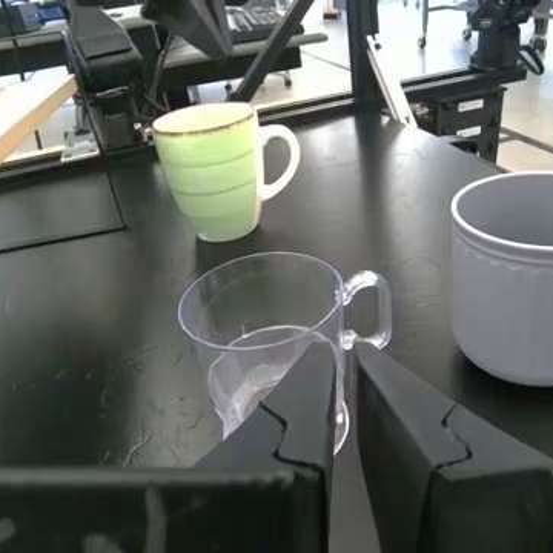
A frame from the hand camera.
Q: Is the lime-green mug within reach for the gripper fingertips if they can only go 0.6 m in a straight line?
A: Yes
Q: Gripper needs clearance from the handle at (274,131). Right or left?
A: Right
Q: Does the gripper overshoot the handle with its fingertips when it advances 0.2 m in its pointing direction?
A: No
Q: Which way in the image should the gripper move, vertically, to close in on the handle? Reply with up or down.
A: Up
